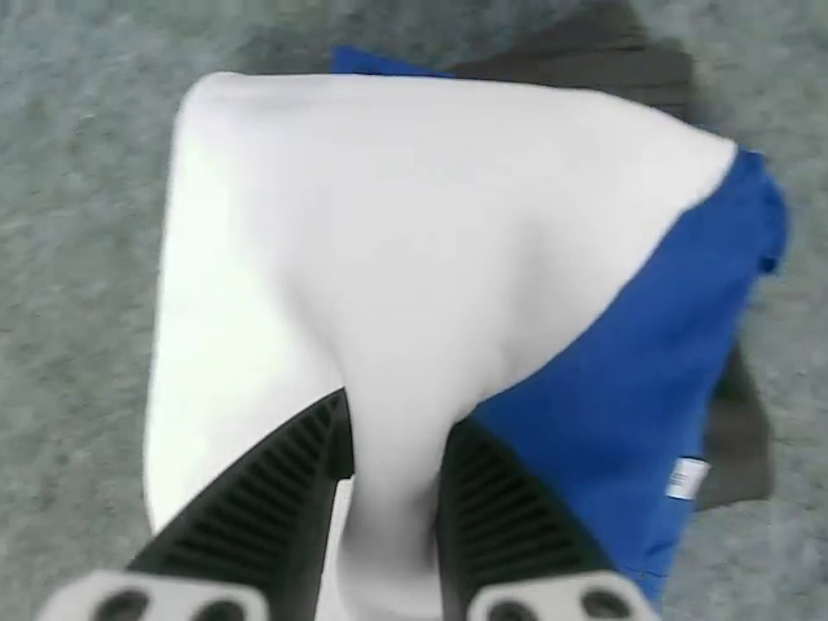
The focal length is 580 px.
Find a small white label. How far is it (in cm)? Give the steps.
Pixel: (688, 475)
Opposite edges: (678, 498), (695, 459)
Apparent size = √((695 - 678)² + (498 - 459)²) = 43 px
Real size ≈ 1.4 cm
Depth = focal length × real size / apparent size = 580 × 1.4 / 43 = 18.9 cm
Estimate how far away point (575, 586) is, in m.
0.076
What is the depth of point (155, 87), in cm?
22.6
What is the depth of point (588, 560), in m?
0.084
